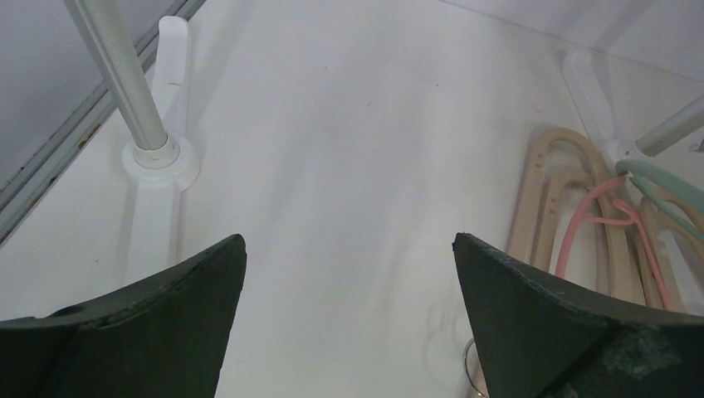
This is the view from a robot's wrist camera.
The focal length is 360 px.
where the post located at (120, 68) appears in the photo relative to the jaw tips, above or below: above
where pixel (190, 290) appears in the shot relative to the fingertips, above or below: below
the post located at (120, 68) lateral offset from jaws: 15 centimeters to the left
